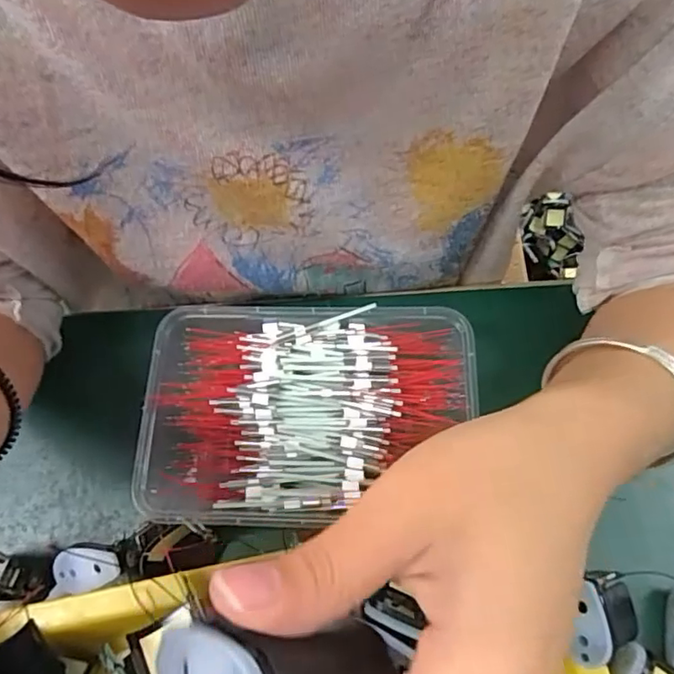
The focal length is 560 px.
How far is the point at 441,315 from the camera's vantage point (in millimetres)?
291

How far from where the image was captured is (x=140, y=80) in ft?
0.682

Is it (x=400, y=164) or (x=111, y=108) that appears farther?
(x=400, y=164)

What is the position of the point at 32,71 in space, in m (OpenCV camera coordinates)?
(-0.109, -0.095, 0.200)

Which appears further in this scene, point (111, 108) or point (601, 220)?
point (601, 220)

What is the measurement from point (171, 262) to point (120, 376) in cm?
10.7

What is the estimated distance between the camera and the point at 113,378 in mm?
360

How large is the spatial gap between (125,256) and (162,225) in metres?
0.027

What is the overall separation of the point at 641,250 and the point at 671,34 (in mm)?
94

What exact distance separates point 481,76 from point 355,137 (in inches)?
2.23

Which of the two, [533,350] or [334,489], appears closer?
[334,489]

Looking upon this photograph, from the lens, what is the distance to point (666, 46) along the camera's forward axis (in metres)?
0.199

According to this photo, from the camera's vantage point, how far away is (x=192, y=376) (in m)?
0.312

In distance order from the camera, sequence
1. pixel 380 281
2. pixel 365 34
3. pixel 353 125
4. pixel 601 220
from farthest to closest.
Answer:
pixel 380 281
pixel 601 220
pixel 353 125
pixel 365 34

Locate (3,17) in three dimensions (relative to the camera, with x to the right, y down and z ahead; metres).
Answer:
(-0.111, -0.107, 0.187)

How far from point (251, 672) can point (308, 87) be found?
193 mm

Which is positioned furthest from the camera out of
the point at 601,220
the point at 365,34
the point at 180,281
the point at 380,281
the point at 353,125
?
the point at 380,281

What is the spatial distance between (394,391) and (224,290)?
0.371ft

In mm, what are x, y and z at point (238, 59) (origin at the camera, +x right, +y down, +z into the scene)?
(-35, -100, 201)

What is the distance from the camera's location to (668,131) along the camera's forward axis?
223mm

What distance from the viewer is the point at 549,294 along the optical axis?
346mm

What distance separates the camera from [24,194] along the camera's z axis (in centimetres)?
26.0

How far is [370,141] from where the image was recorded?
0.246 meters
